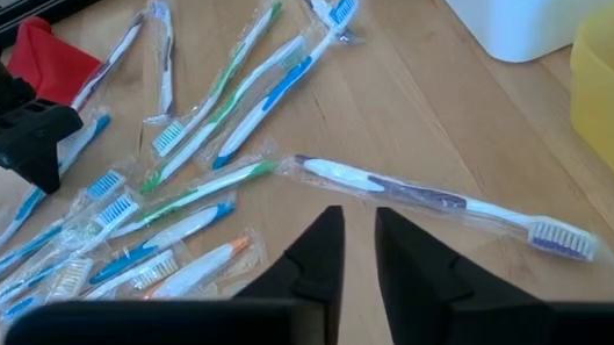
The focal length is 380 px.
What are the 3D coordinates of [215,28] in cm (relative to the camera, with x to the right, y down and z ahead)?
(-9.5, -15.1, 39.4)

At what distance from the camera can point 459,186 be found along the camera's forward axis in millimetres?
228

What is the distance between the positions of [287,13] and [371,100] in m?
0.15

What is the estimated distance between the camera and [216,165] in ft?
0.98

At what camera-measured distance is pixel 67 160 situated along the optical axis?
0.37 metres

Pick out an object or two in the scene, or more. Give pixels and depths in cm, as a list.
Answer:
- purple toothbrush (445, 201): 21.9 cm

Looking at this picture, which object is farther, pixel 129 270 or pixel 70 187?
pixel 70 187

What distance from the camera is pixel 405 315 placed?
0.261ft

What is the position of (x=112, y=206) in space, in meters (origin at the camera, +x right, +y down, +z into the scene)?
(-0.147, 0.025, 0.292)

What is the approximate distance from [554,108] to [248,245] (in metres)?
0.22

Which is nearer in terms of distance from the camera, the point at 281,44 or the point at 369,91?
the point at 369,91

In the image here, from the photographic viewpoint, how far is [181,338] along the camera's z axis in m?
0.04

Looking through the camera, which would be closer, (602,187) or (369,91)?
(602,187)

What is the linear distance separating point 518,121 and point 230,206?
20.3cm

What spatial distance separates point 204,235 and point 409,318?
0.22 m

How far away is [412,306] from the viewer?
0.247 feet

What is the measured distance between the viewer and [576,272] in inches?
7.33

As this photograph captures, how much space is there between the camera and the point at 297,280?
6.5 cm
